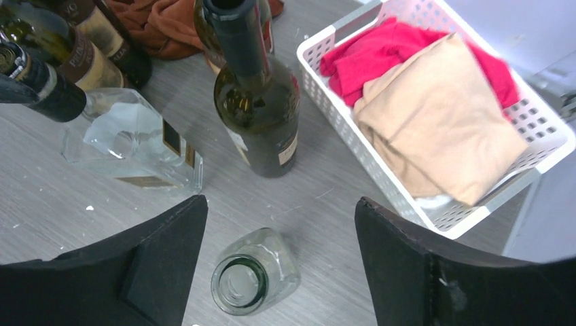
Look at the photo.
- If you set aside whichever of the wine bottle at <257, 92> and the dark bottle at <94, 20> is farther from the camera, is the wine bottle at <257, 92> what remains?
= yes
- If the dark bottle at <94, 20> were pushed toward the right edge of the photo, would it get horizontally farther from the wine bottle at <257, 92>?
= no
- Scanning the photo from top to bottom, do you reach the dark bottle at <94, 20> before the wine bottle at <257, 92>?
= yes
- Does moving the dark bottle at <94, 20> leftward, as the camera sees it, eat into the gap between it and the wine bottle at <257, 92>?
= no
- When the brown cloth at <445, 139> is dragged toward the photo's centre, which side of it leads, left or right?
= left
- If the brown cloth at <445, 139> were slid straight up to the top edge of the photo, would it still be in the right half?
= yes
